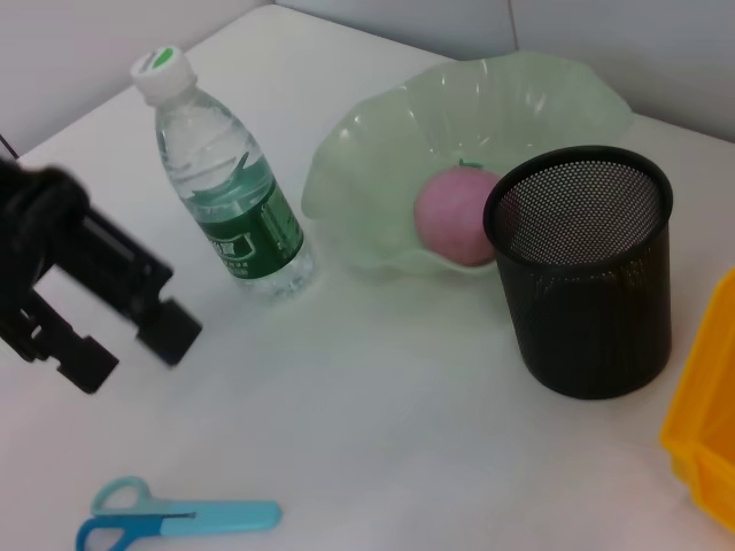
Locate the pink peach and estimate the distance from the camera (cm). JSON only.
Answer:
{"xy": [450, 214], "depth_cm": 42.0}

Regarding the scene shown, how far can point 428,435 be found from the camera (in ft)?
1.24

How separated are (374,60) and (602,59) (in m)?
0.24

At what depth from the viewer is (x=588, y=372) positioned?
34.8 centimetres

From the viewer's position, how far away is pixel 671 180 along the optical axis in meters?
0.46

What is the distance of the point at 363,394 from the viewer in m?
0.41

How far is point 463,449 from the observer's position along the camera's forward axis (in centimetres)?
36.7

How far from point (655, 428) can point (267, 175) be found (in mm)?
266

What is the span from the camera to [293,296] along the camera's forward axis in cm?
48.8

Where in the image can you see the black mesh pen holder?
(592, 277)

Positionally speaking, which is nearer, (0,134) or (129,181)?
(129,181)

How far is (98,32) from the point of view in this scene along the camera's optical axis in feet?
2.61

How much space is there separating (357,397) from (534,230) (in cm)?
14.2

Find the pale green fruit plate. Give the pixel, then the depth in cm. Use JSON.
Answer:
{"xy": [379, 138], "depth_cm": 52.8}

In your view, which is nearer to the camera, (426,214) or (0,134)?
(426,214)

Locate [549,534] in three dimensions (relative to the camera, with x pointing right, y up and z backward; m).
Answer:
(0.080, -0.119, -0.324)

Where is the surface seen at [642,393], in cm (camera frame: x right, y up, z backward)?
(13.7, -5.9, -35.9)

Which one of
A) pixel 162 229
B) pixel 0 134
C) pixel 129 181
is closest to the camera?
pixel 162 229

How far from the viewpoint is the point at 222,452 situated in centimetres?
41.5

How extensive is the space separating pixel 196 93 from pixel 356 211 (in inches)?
5.36
